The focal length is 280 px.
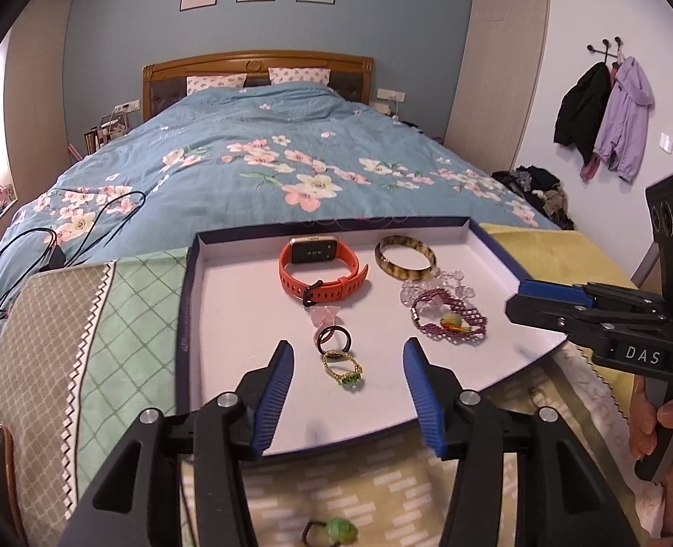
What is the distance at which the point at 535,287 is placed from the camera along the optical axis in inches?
6.49

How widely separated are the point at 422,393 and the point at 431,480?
8.7 cm

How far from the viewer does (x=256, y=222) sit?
420 mm

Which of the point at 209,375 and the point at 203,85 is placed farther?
the point at 203,85

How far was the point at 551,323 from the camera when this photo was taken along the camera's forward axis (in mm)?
122

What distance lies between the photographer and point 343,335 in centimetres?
19.3

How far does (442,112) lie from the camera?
7.073 feet

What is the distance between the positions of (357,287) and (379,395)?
0.305 feet

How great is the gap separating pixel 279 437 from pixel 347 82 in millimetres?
2229

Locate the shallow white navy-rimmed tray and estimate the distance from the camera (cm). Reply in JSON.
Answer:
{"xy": [189, 299], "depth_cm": 17.5}

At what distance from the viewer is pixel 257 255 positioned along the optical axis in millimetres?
246

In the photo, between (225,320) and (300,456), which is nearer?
(300,456)

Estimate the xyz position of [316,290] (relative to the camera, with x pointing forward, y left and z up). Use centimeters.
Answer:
(20.2, 1.5, -1.2)

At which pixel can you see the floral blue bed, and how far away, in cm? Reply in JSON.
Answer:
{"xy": [255, 133], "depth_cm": 75.2}

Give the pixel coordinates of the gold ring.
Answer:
(341, 368)

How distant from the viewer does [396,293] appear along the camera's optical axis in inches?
9.15

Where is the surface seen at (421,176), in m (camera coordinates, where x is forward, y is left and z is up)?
(0.750, -0.245, 0.282)

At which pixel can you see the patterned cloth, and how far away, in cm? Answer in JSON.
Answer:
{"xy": [118, 309], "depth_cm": 18.1}

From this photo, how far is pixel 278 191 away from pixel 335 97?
4.772 ft

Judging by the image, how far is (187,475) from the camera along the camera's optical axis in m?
0.104

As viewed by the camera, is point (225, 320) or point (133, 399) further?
point (225, 320)
